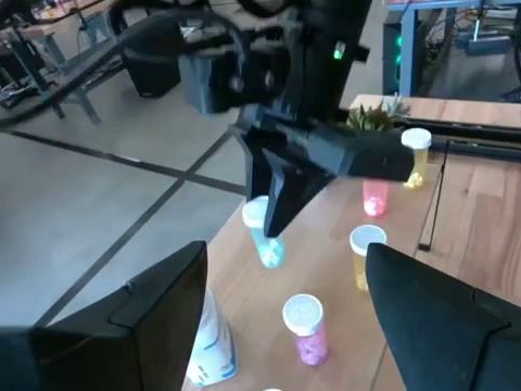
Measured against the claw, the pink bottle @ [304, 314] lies right.
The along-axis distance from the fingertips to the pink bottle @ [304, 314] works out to 9.5 cm.
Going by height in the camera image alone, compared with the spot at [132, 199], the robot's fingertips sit lower.
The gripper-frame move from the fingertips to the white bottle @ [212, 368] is 4.6 cm to the left, 14.5 cm down and 9.8 cm forward.
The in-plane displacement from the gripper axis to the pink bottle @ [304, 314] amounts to 1.8 cm to the right and 9.5 cm down.
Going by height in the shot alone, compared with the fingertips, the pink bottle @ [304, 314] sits lower.
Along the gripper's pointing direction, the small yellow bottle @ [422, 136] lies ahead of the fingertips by 24.5 cm.
